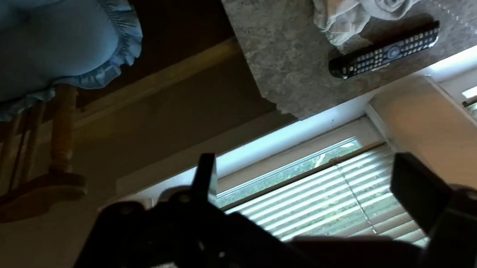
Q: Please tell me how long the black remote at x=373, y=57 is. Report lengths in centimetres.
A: Roughly 21.3 centimetres at its longest.
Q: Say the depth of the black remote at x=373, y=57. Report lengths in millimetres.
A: It's roughly 604 millimetres from the lens.
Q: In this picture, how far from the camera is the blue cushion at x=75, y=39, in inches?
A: The camera is 22.6 inches from the blue cushion at x=75, y=39.
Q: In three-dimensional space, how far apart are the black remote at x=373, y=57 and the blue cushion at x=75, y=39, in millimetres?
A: About 531 millimetres.
